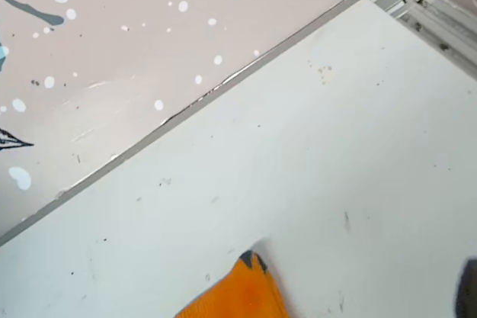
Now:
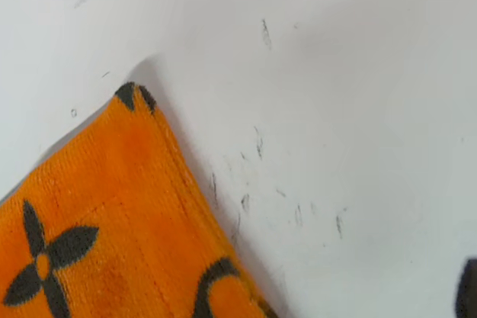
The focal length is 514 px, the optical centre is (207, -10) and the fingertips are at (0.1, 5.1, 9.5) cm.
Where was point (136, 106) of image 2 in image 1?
[253, 267]
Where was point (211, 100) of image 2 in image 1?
[307, 269]
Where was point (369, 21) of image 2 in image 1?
[422, 215]
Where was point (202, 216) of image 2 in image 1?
out of view
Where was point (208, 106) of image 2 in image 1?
[304, 273]
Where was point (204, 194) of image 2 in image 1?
out of view
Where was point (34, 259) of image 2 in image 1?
out of view
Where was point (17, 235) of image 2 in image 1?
out of view
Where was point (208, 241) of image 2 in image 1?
out of view
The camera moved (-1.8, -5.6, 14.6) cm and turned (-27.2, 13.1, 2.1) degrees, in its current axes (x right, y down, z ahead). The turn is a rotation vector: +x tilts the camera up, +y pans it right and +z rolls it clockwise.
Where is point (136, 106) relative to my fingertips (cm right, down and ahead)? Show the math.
Same point in image 1: (253, 267)
Lens distortion: small, but non-square pixels can throw off triangulation
Depth ≈ 25.9 cm
Right of the camera ≈ -3.6 cm
Down from the camera ≈ 5.5 cm
Offset = (right, down, depth) - fingertips = (-3.6, 5.5, 25.9) - (0.1, 5.1, 9.5) = (-3.7, 0.4, 16.4) cm
If I closed now, would that point be between the fingertips? no
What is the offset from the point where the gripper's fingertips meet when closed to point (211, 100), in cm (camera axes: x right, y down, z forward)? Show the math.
Same point in image 1: (307, 269)
Lens distortion: small, but non-square pixels can throw off triangulation
Depth ≈ 25.4 cm
Right of the camera ≈ 0.2 cm
Down from the camera ≈ 5.0 cm
Offset = (right, down, depth) - fingertips = (0.2, 5.0, 25.4) - (0.1, 5.1, 9.5) = (0.1, -0.1, 15.9) cm
If I closed now, would that point be between the fingertips? no
